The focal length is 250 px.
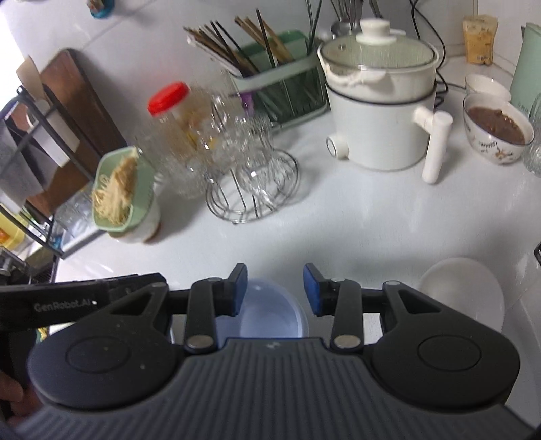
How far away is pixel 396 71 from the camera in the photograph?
22.5cm

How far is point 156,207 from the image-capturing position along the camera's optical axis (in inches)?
15.86

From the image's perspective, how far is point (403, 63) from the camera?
0.228 m

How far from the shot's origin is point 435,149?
265mm

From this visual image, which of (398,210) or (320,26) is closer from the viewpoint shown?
(398,210)

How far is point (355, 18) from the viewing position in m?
0.346

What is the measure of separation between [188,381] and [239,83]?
17.63 inches

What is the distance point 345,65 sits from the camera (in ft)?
0.843

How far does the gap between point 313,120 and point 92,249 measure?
579mm

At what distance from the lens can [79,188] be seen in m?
0.471

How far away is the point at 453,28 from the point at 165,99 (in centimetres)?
82.4

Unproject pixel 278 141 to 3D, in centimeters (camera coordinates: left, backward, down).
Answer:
(-0.8, -48.4, -13.0)

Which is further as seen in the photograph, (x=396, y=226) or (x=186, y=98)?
(x=186, y=98)

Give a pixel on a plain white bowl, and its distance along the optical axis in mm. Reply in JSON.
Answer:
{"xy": [463, 291], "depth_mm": 229}

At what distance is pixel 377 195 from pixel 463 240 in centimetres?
14.7

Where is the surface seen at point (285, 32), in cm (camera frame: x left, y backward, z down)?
(-2.3, -43.3, -36.7)

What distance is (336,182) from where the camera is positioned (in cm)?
38.5

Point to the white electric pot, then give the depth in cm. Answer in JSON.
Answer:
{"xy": [379, 111], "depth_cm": 27.7}

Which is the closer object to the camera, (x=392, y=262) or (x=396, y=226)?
(x=392, y=262)
